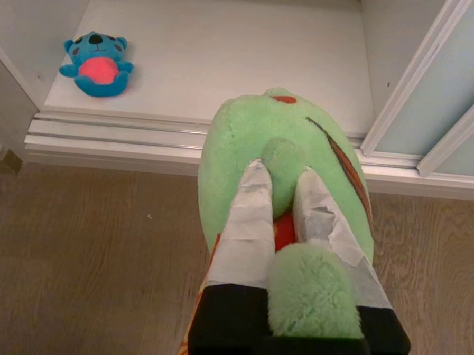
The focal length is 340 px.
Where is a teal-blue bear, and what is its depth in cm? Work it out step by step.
Pixel: (100, 69)
Edge pixels: (71, 59), (131, 71)
Size in pixels = √((131 - 71)² + (71 - 59)²) = 61 px
Real size ≈ 13.4 cm
Depth = focal length · real size / size in pixels = 340 · 13.4 / 61 = 74.7 cm
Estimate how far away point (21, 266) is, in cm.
70.4
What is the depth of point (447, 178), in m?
0.759
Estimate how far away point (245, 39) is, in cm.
91.0
